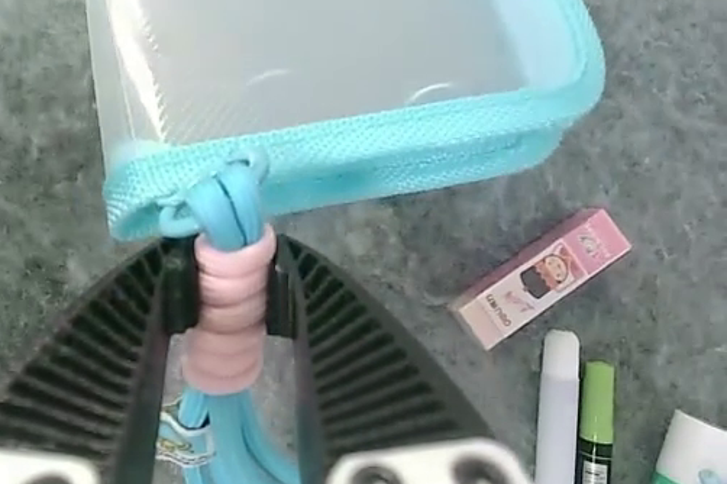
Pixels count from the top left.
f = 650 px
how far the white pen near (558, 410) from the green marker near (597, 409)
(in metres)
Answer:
0.014 metres
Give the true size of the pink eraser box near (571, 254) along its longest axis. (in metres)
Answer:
0.060 metres
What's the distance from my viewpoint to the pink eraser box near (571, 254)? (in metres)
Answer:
0.216 metres
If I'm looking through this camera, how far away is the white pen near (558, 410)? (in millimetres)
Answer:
219 millimetres
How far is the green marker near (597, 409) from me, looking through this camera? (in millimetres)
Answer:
221 millimetres
